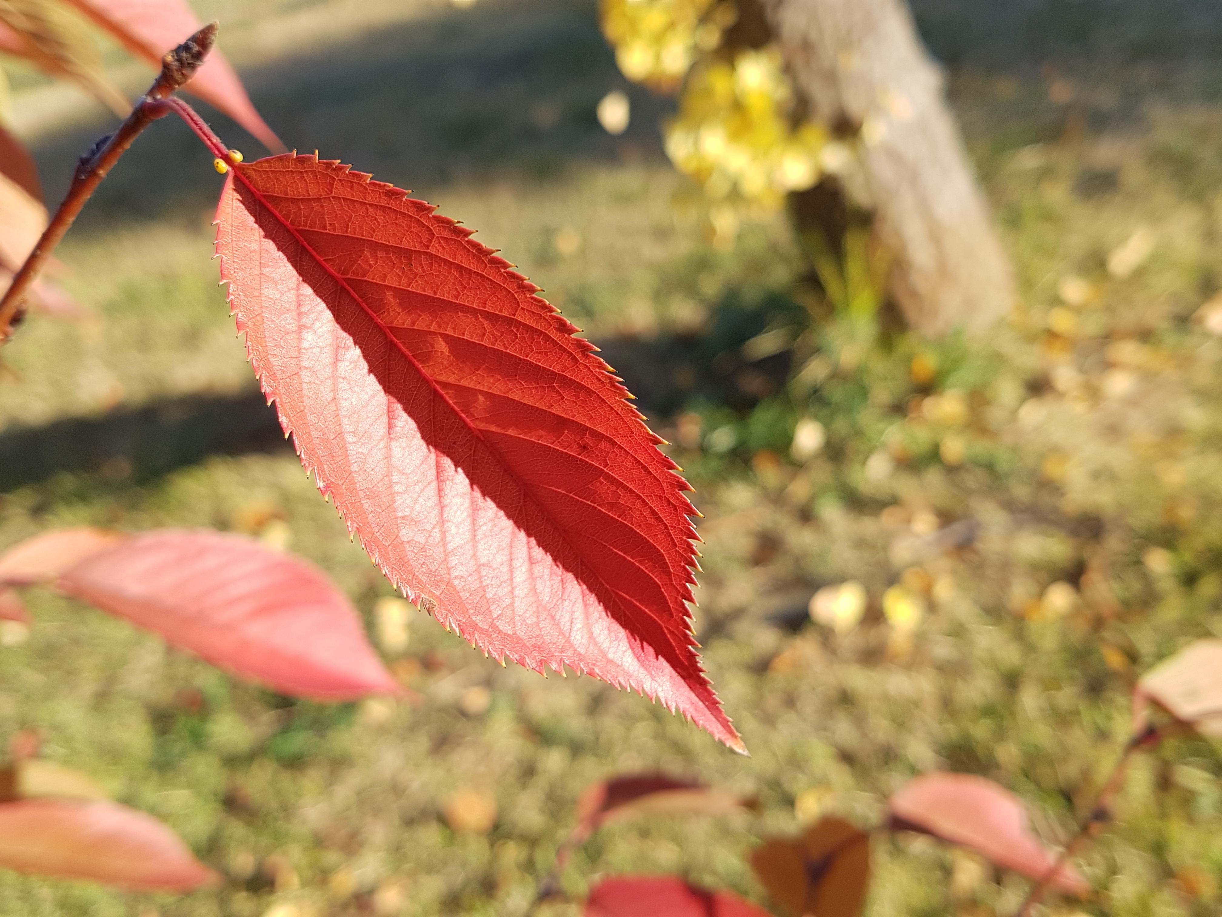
<question>distance from camera to the blurred pink leaf located at (237,610)?</question>
<answer>approx. 23.7 cm</answer>
<question>Is the camera more than 6 cm away from the branch bud located at (183,61)?</question>
<answer>yep</answer>
<question>How far does the surface at (277,368) sit from the branch bud located at (183,61)?</question>
<answer>approx. 3.6 cm</answer>
